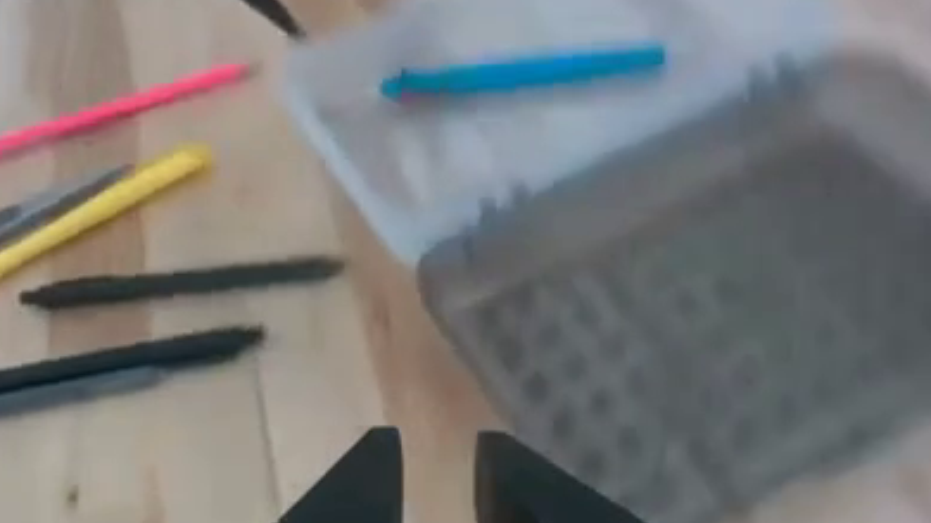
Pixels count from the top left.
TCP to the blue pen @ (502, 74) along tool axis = 29 centimeters
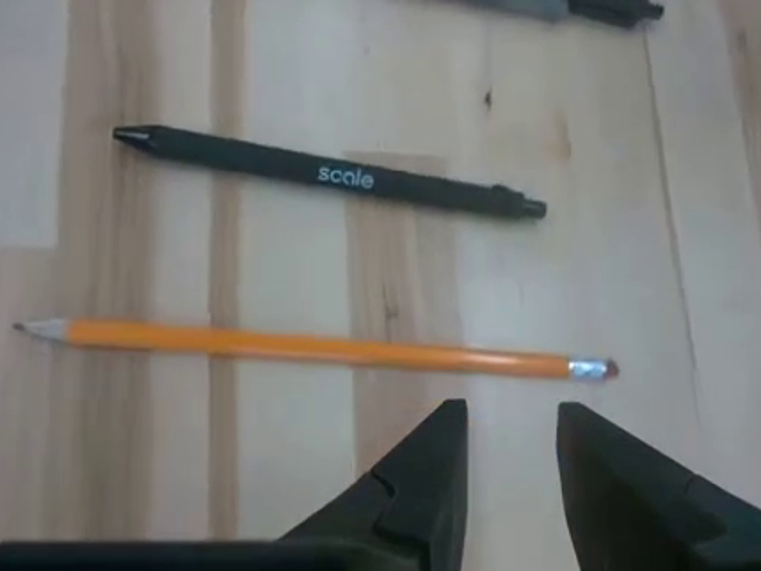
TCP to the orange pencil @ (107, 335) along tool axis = 6 centimeters
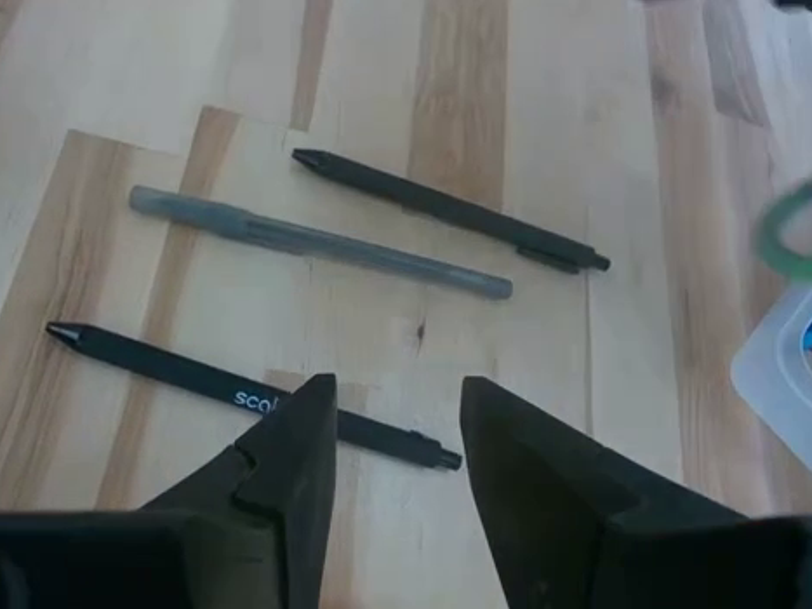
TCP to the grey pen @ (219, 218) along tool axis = 11 centimeters
